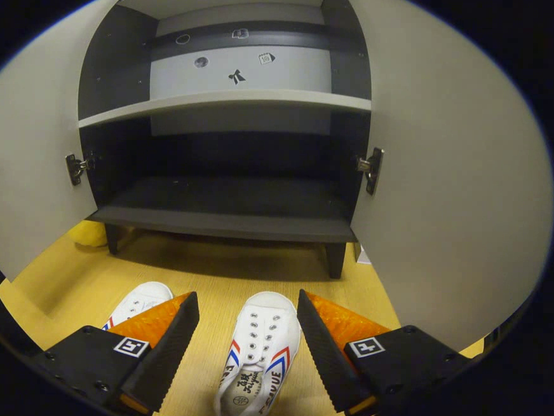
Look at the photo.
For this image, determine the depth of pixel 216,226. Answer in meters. Looks like 0.297 meters.
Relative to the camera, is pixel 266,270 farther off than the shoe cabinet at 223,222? Yes
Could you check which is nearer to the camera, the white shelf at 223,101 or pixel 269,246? The white shelf at 223,101 is the nearer one.
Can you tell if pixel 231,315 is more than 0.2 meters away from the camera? Yes
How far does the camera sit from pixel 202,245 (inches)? The depth is 16.7 inches.
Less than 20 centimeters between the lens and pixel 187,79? No
